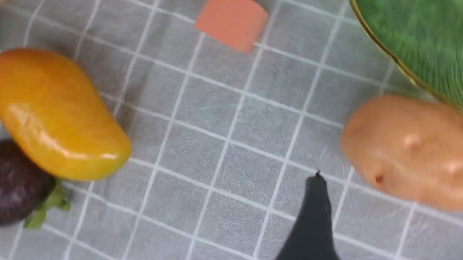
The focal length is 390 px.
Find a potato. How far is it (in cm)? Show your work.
Location: (418, 150)
Endpoints: (407, 199), (433, 103)
Size in the image = √((433 - 407)² + (199 - 103)²) = 99 px
Actual size ≈ 6.0 cm
Distance = focal length · actual size / size in the image = 390 · 6.0 / 99 = 23.6 cm
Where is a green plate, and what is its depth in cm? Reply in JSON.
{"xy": [445, 1], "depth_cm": 28.7}
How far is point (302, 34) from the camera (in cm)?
30.3
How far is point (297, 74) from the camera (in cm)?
30.3
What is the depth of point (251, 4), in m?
0.27
